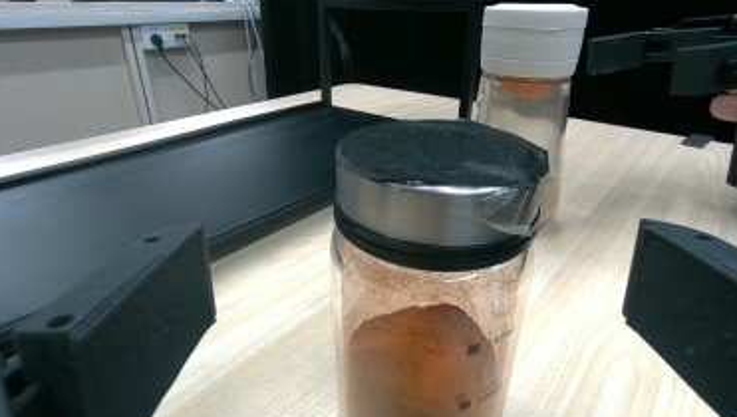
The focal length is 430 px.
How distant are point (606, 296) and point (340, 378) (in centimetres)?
16.2

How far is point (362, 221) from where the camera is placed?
0.345 feet

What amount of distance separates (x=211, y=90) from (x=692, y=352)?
73.53 inches

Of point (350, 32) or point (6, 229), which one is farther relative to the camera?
point (350, 32)

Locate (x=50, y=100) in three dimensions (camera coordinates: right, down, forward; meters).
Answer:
(-0.975, -0.333, 1.346)

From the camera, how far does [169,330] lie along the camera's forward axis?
7.8 centimetres

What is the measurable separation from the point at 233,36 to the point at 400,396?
1884mm

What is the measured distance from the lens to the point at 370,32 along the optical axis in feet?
4.63

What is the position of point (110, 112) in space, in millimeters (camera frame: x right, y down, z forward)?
(-878, -328, 1487)

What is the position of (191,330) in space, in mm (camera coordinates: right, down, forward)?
(-34, 24, 85)

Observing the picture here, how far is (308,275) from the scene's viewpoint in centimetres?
24.5

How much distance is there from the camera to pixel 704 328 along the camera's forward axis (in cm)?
7.3

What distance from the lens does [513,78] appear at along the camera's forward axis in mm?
248

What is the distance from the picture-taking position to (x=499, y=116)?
26.4cm

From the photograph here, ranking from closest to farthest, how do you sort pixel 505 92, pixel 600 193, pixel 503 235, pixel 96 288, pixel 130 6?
pixel 96 288, pixel 503 235, pixel 505 92, pixel 600 193, pixel 130 6

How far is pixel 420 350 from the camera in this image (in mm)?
112

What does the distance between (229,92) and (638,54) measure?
5.621 feet

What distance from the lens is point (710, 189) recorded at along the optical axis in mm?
353

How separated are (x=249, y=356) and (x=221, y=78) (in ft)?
5.79

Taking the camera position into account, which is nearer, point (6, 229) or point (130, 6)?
point (6, 229)

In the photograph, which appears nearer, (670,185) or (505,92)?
(505,92)

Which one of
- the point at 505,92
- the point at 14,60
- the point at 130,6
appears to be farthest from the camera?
the point at 130,6

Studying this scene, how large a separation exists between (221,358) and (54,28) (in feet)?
5.04
